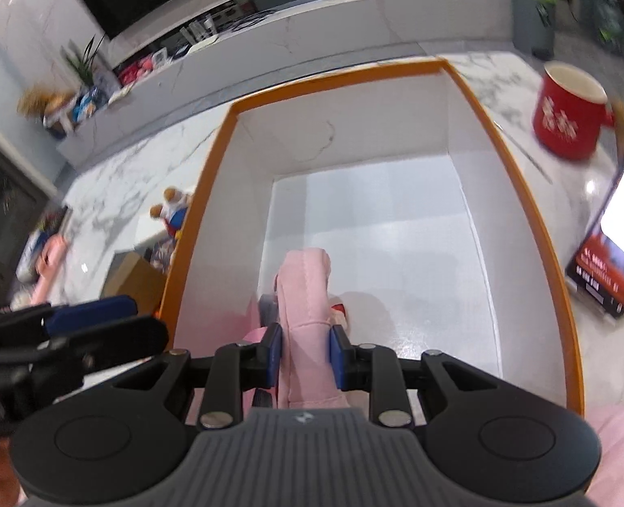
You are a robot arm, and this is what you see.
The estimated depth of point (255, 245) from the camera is 30 centimeters.
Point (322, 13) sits 119 centimeters from the camera.
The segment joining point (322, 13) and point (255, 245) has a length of 152 centimeters.
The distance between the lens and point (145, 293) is 25 centimeters.
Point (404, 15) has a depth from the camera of 116 centimeters.
